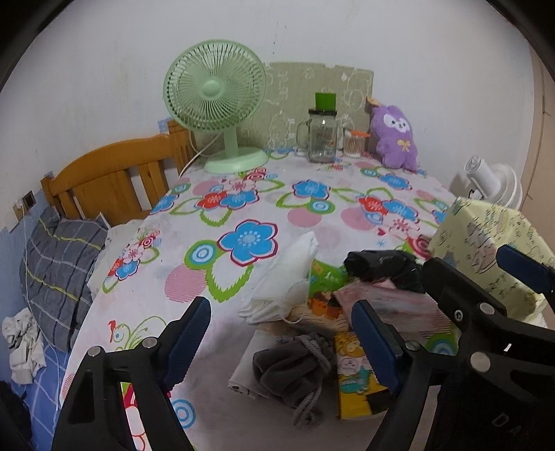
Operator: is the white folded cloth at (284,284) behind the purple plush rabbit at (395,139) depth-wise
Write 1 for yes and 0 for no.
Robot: 0
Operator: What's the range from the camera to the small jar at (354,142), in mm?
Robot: 530 millimetres
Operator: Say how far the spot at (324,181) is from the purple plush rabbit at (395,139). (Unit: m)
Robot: 0.277 metres
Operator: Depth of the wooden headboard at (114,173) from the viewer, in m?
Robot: 0.594 metres
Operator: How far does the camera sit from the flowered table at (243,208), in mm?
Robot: 356 millimetres
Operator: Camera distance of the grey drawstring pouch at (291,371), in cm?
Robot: 12.4 centimetres
